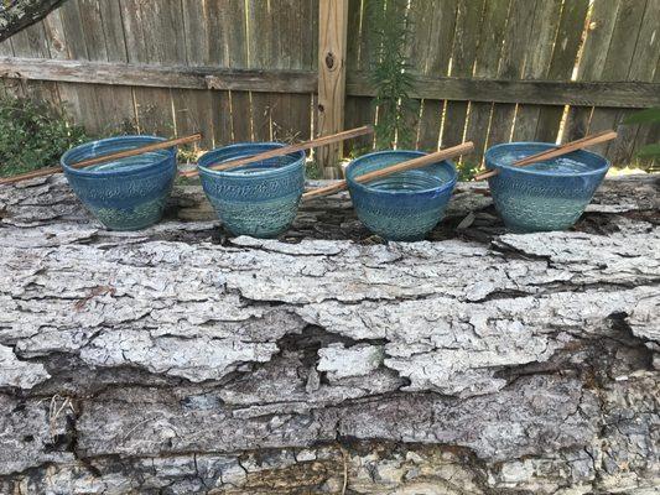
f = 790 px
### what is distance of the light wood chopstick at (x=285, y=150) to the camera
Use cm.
84.5cm.

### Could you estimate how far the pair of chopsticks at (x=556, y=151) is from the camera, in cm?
85.8cm.

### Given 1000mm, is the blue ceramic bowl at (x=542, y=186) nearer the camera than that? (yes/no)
Yes.

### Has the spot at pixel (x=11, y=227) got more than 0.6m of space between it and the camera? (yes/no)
Yes.

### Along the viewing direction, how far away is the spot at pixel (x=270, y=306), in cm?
73.5cm.

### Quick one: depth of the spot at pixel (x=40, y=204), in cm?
92.1cm.

